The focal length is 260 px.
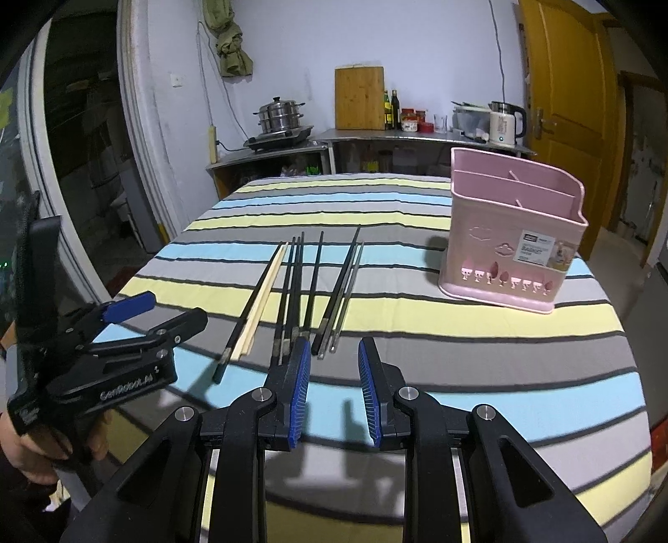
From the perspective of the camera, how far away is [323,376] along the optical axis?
20.1 centimetres

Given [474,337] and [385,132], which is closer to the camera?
[474,337]

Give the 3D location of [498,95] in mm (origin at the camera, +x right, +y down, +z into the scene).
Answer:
(1084, -1196, 1070)

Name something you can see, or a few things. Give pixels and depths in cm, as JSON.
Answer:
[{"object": "chopsticks", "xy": [297, 292], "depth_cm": 28.5}, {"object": "pink basket", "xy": [514, 234], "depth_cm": 18.7}]

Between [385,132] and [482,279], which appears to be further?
[385,132]

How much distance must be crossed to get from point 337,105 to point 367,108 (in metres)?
0.20

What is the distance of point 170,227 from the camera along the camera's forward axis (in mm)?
1247

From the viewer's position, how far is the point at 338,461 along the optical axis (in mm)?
143

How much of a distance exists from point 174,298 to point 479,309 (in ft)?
1.23

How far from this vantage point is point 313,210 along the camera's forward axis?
1.524 feet

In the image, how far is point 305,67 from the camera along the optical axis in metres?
1.25

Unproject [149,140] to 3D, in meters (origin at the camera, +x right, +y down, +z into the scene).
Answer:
(-0.930, -0.712, 0.918)

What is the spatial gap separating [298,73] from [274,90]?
205 millimetres

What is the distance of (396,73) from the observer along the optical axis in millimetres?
1176

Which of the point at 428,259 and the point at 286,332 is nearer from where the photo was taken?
the point at 286,332

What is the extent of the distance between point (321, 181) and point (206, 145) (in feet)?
3.57

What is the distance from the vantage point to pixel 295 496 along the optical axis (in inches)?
4.87

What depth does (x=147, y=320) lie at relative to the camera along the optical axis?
275mm
